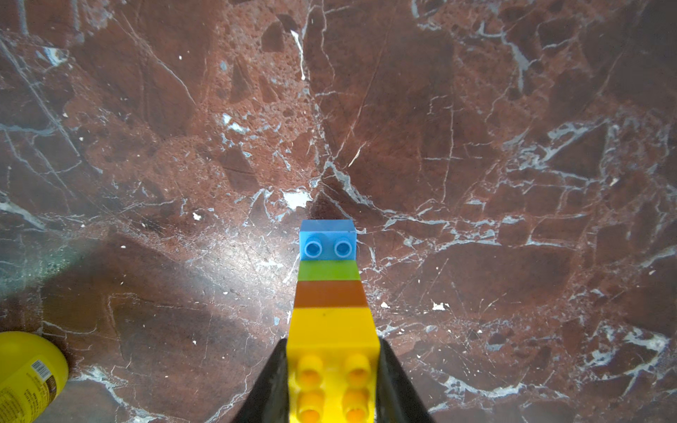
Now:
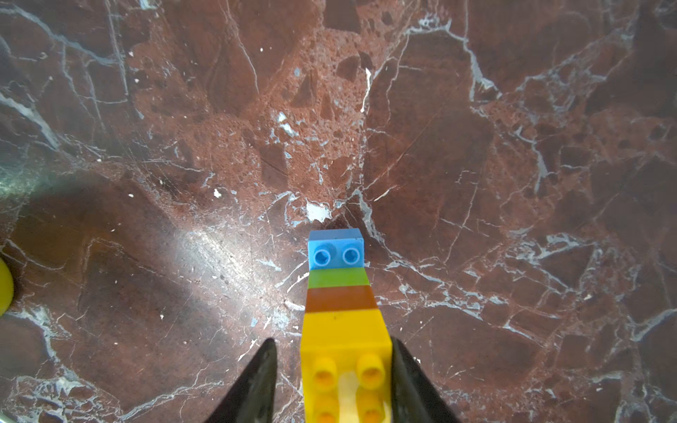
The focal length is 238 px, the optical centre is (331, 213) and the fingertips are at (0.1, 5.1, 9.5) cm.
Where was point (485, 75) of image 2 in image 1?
out of view
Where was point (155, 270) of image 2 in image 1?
[172, 305]
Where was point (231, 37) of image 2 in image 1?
[147, 58]
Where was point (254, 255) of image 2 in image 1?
[253, 260]
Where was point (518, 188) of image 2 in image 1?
[499, 94]
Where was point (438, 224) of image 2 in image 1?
[423, 165]
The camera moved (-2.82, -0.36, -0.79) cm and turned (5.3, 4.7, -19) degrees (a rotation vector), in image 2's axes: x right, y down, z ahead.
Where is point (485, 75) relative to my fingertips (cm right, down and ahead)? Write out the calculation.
Same point in image 1: out of view, so can't triangulate
Depth by eye ≈ 17.1 cm
Right of the camera ≈ 11.1 cm
Down from the camera ≈ -9.3 cm
Offset = (right, down, depth) - fingertips = (11.1, -9.3, 17.1) - (0.1, 5.1, 9.5) = (11.0, -14.4, 7.6) cm
If I closed now, would that point be between the fingertips? no
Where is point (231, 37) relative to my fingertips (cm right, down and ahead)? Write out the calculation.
Same point in image 1: (147, 58)
Lens distortion: small, but non-square pixels can throw off triangulation
Depth by eye ≈ 16.1 cm
Right of the camera ≈ -6.7 cm
Down from the camera ≈ -11.1 cm
Offset = (right, down, depth) - fingertips = (-6.7, -11.1, 16.1) - (0.1, 5.1, 9.5) = (-6.8, -16.2, 6.6) cm
If I closed now, would that point be between the fingertips? no
